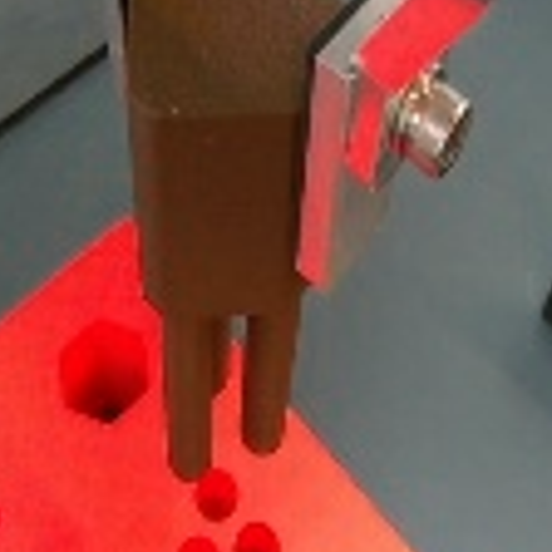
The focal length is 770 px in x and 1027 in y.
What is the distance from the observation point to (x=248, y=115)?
0.380 feet

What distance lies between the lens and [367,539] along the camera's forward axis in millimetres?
261

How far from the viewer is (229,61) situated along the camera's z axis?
0.120m

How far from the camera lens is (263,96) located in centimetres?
11.7

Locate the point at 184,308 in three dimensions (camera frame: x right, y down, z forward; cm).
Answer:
(-1.7, 0.5, 14.5)

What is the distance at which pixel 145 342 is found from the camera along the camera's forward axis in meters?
0.291

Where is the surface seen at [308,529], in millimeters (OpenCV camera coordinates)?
(10, 65, 261)

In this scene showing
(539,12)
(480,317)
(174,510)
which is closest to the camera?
(174,510)

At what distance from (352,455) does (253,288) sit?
0.201 m

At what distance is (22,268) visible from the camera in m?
0.366

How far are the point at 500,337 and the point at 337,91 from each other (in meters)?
0.281

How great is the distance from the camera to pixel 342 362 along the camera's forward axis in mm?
355

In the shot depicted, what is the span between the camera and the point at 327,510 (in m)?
0.265

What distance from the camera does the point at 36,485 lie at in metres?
0.259

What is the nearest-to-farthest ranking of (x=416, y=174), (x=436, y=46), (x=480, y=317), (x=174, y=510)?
(x=436, y=46) → (x=174, y=510) → (x=480, y=317) → (x=416, y=174)

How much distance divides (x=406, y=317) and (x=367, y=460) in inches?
2.45

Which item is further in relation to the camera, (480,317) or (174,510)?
(480,317)

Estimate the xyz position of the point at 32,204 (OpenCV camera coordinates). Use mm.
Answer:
(-125, -28, 386)

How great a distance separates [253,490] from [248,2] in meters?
0.165

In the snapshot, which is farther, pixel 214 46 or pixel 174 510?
pixel 174 510

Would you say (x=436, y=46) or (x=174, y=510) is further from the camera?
(x=174, y=510)

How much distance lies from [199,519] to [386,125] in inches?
6.82
